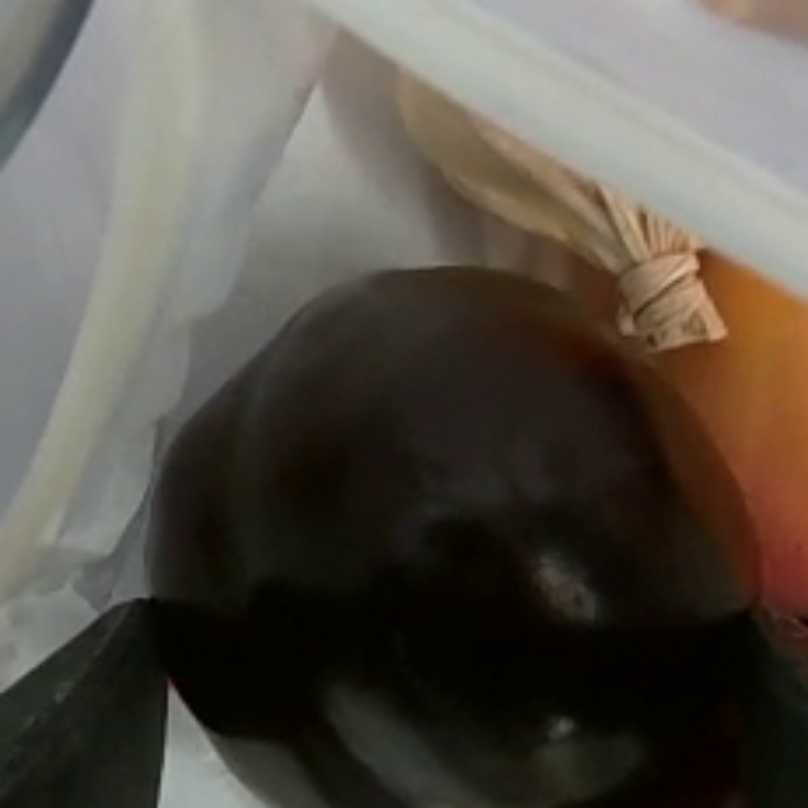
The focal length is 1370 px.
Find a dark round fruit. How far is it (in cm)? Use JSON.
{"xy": [442, 519], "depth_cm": 12.7}
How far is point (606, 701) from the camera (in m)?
0.130
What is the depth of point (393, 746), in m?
0.130
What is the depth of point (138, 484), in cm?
16.6
